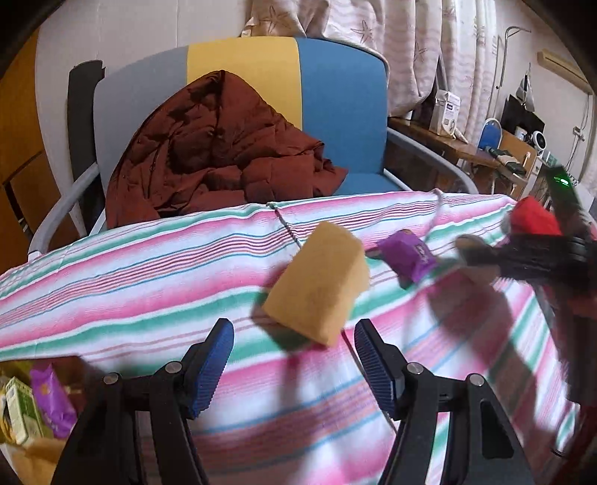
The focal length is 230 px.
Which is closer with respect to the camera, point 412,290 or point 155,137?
point 412,290

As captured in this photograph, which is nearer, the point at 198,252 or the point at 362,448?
the point at 362,448

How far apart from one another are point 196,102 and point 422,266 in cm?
70.1

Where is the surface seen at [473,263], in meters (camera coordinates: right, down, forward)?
(0.185, 0.003, 0.183)

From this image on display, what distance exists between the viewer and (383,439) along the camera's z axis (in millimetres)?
109

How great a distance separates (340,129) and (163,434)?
885 mm

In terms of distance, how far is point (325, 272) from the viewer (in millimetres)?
151

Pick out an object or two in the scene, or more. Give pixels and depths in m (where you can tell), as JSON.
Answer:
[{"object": "purple packet", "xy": [50, 401]}, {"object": "tan sponge", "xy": [319, 285], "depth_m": 0.148}, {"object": "striped cloth", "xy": [149, 284], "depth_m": 0.193}, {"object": "green carton", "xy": [17, 414]}]

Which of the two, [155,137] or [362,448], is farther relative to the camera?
[155,137]

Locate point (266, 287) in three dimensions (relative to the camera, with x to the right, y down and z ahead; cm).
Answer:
(-2.4, 2.4, 20.3)

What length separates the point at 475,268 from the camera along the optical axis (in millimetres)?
185

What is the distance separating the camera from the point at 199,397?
6.5cm

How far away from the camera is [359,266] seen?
159mm

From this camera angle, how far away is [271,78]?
568 mm

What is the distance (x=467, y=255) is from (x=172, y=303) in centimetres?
29.2

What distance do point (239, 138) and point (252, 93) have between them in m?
0.14

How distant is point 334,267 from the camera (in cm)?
15.1

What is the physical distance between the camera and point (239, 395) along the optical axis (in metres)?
0.13
